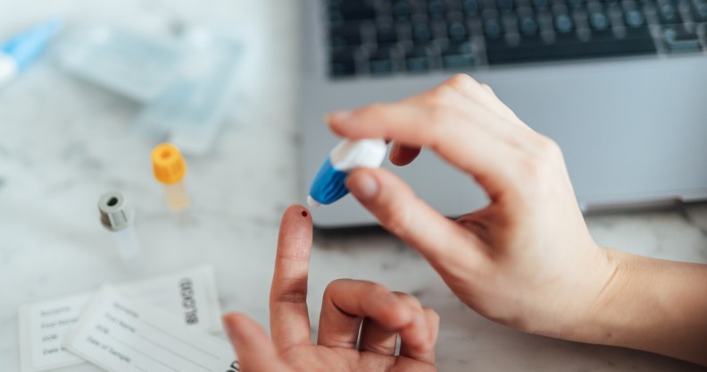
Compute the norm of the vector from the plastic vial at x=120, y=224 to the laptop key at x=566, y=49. About 260 mm.
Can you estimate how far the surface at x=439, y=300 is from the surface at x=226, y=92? About 178 mm.
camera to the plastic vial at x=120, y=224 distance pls About 498 mm.
